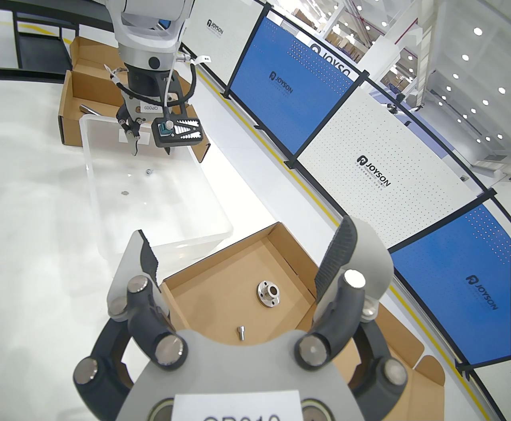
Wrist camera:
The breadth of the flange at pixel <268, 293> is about 5 cm.
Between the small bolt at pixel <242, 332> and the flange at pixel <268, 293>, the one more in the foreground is the small bolt.
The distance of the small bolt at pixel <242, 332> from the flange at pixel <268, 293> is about 9 cm.
